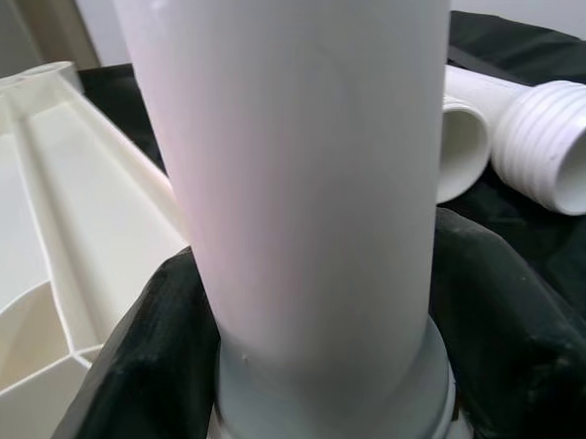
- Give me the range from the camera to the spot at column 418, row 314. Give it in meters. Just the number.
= 0.062
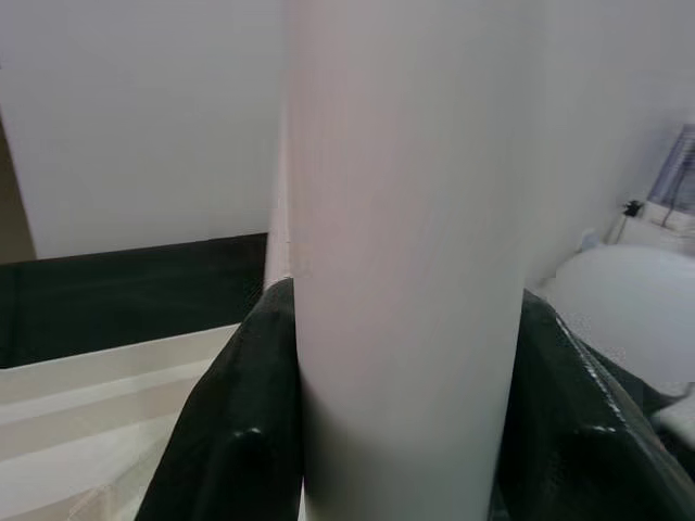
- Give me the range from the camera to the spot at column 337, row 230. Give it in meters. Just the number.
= 0.057
